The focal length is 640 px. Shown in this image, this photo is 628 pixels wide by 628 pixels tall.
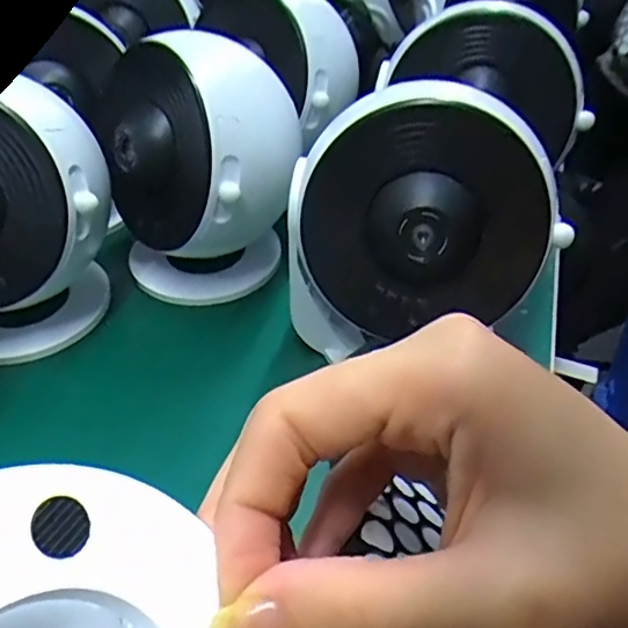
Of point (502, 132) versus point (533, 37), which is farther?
point (533, 37)

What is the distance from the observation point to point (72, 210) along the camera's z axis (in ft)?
0.90

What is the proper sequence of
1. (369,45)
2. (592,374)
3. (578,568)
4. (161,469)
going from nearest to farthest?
1. (578,568)
2. (161,469)
3. (369,45)
4. (592,374)

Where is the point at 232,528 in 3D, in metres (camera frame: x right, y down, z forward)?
(-0.015, 0.040, 0.119)

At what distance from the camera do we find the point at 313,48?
351 millimetres

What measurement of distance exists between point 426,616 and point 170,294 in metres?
0.26

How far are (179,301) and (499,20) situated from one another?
0.22 metres

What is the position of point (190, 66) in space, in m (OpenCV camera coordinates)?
(-0.054, -0.109, 0.283)

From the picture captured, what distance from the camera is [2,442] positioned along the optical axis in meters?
0.29

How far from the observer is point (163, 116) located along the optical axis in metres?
0.30

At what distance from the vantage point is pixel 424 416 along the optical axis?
11.9cm

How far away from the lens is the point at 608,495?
0.12m

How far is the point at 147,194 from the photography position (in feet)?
1.03

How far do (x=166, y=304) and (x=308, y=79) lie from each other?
0.15 metres

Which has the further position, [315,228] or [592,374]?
[592,374]

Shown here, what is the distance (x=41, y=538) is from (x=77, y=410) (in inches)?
8.49

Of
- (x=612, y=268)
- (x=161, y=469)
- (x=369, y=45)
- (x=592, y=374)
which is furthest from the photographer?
(x=612, y=268)

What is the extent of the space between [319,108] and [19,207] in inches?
6.67

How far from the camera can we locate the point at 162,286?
0.34 meters

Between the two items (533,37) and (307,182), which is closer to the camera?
(307,182)

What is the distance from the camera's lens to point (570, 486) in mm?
114

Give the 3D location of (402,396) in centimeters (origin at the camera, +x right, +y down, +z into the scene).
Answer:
(1.6, 1.5, 11.9)
